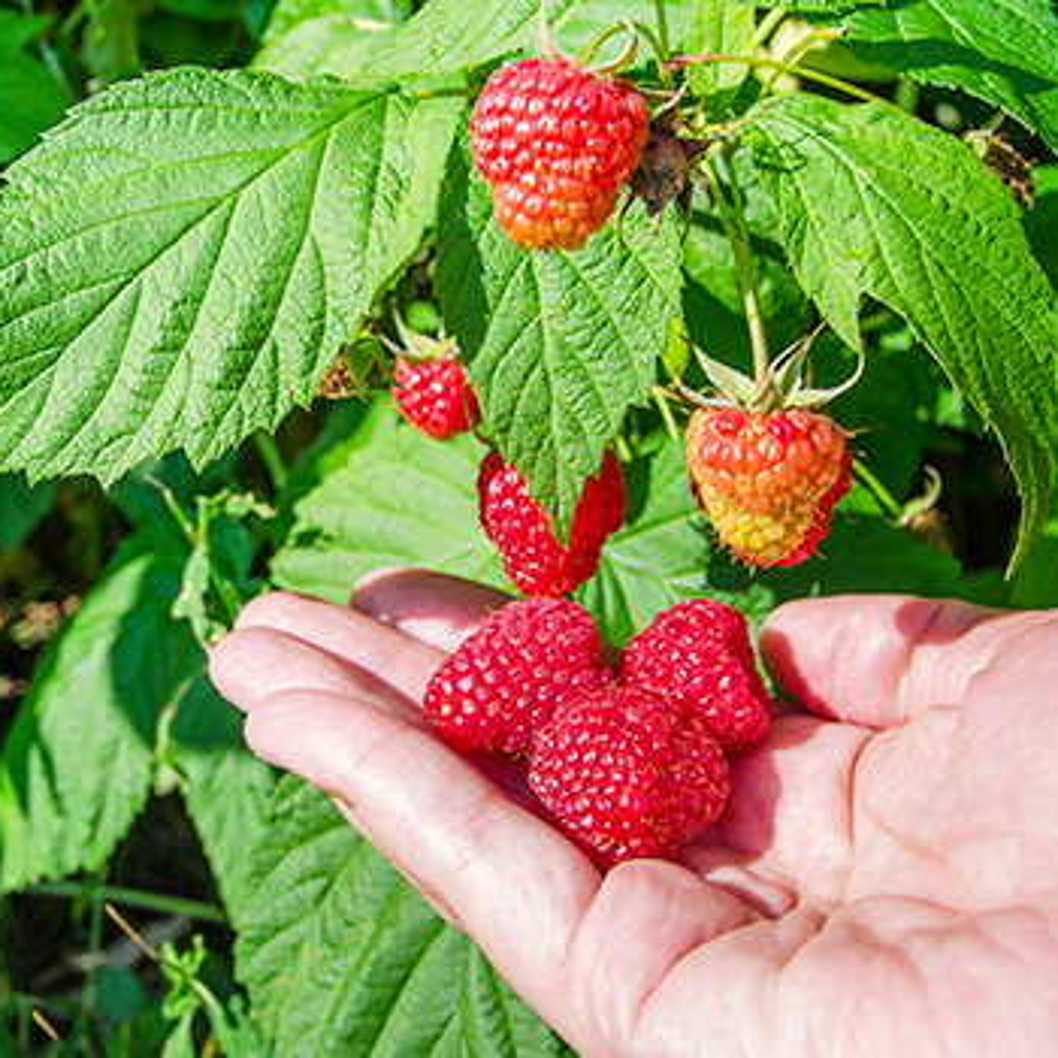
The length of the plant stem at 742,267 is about 2.7 centimetres.
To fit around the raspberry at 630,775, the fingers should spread 2.2 centimetres.
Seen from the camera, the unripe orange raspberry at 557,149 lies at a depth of 16.3 centimetres.
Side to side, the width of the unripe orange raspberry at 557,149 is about 1.9 centimetres.
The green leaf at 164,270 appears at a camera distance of 18.4 centimetres.
